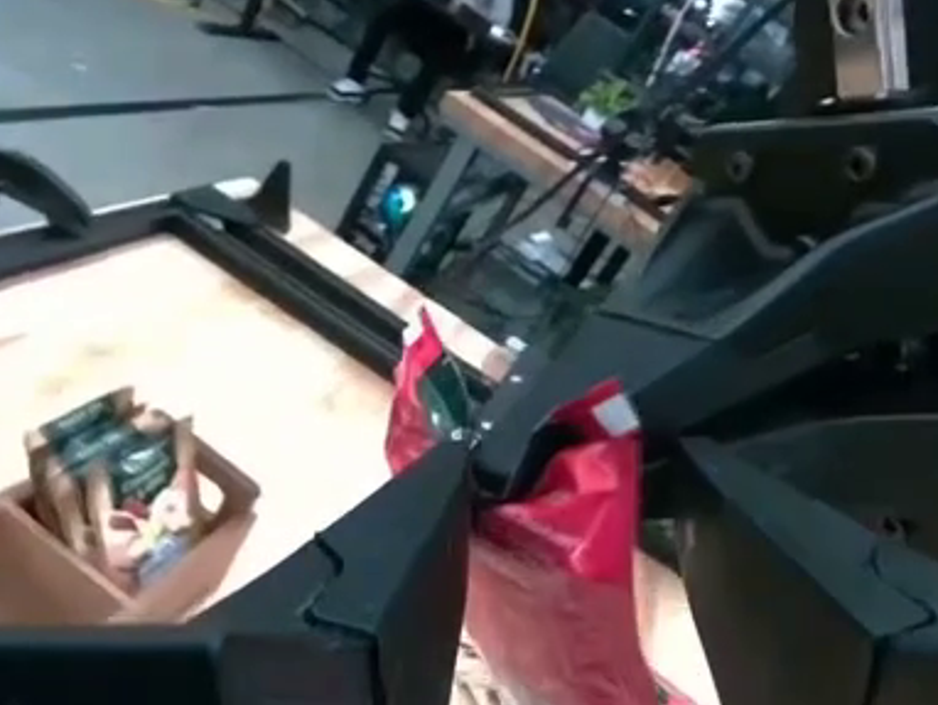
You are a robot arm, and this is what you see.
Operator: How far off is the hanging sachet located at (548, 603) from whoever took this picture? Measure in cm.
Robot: 9.9
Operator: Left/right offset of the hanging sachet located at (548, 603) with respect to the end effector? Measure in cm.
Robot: 0.5 left
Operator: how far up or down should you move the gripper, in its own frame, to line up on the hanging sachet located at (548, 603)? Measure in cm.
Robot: 1.0 down
